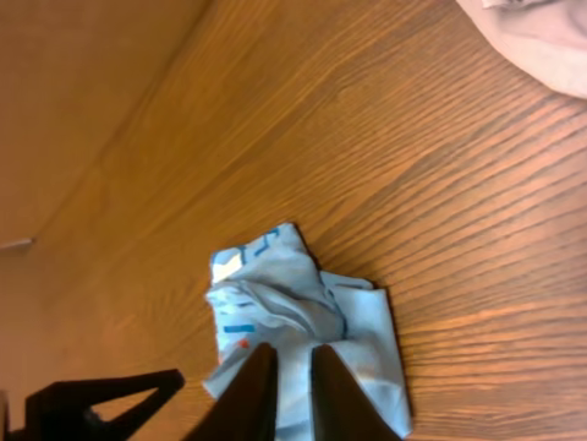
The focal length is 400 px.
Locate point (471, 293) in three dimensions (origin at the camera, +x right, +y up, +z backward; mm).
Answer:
(128, -52, -285)

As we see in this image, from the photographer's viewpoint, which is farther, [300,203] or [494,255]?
[300,203]

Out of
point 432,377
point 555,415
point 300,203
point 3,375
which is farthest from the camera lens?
point 3,375

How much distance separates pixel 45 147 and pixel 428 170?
0.520 meters

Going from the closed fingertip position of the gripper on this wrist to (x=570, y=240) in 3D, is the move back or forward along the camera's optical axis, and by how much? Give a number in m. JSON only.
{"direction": "forward", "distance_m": 0.148}

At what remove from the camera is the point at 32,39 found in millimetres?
363

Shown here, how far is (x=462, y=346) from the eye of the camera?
11.60 inches

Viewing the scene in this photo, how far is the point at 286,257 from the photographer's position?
1.209 ft

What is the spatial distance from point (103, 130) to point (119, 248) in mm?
182

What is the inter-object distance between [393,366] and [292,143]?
0.695 ft

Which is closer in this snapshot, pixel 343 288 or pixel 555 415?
pixel 555 415

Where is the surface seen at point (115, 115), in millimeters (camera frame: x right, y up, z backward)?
(-248, 146, -549)

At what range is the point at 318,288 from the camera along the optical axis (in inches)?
14.04

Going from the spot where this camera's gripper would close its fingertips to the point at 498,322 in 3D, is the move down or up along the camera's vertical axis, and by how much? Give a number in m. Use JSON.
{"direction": "down", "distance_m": 0.037}

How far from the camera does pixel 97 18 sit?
0.377 m

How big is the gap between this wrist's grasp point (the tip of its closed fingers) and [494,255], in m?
0.225

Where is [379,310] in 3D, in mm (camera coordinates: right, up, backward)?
(69, -72, -320)

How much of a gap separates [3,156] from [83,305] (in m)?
0.336

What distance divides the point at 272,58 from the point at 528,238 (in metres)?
0.267

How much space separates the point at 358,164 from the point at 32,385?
98.7cm

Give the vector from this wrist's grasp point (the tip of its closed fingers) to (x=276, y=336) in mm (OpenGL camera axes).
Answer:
(-14, -65, -248)

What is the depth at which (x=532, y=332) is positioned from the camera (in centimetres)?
26.3

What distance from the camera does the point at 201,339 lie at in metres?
0.513

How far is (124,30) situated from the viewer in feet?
1.335

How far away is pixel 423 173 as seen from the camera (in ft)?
0.971

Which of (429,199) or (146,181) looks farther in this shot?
(146,181)

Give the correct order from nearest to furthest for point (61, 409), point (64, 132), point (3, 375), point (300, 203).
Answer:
point (61, 409) < point (300, 203) < point (64, 132) < point (3, 375)
